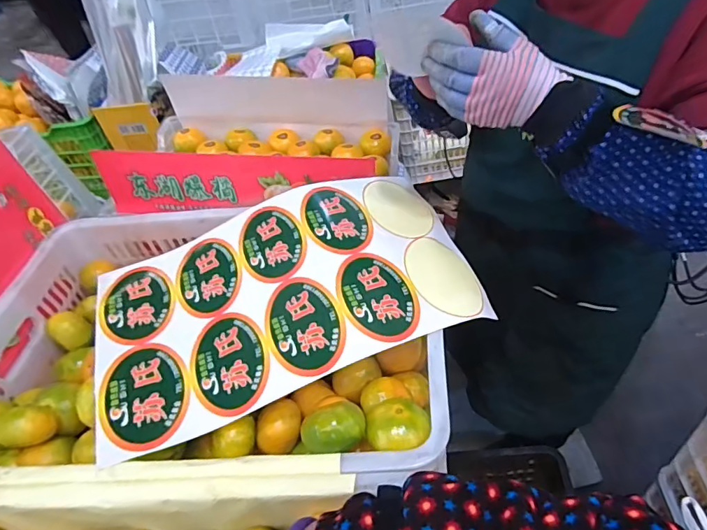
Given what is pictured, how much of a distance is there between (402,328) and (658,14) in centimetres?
46.4

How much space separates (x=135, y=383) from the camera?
554 millimetres

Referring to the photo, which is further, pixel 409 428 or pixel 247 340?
pixel 247 340

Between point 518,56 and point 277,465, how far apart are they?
47.7 centimetres

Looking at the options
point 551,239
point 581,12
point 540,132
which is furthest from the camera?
point 551,239

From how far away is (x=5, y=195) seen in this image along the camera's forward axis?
0.731m

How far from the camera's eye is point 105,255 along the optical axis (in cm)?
82.1

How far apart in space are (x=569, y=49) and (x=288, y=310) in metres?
0.481

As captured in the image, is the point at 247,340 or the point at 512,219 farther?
the point at 512,219

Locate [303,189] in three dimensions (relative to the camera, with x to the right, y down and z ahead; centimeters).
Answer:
(-6.8, -10.8, 70.8)

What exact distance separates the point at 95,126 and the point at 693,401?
1823mm

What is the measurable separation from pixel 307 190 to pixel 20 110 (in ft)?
3.744

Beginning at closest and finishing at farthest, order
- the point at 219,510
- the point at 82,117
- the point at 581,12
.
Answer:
the point at 219,510, the point at 581,12, the point at 82,117

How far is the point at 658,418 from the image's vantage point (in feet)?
4.346

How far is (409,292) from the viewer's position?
0.574 m

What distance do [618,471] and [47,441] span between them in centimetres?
132.6

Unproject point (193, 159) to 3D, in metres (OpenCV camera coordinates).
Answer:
(-0.254, -0.168, 0.809)

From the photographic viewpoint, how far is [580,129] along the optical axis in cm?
48.1

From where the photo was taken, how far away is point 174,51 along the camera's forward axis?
4.054 ft

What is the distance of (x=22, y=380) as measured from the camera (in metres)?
0.703

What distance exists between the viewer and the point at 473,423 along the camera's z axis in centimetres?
129.8

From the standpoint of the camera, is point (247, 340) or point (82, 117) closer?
point (247, 340)

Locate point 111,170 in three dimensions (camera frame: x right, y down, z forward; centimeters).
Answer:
(-38.9, -15.1, 83.0)
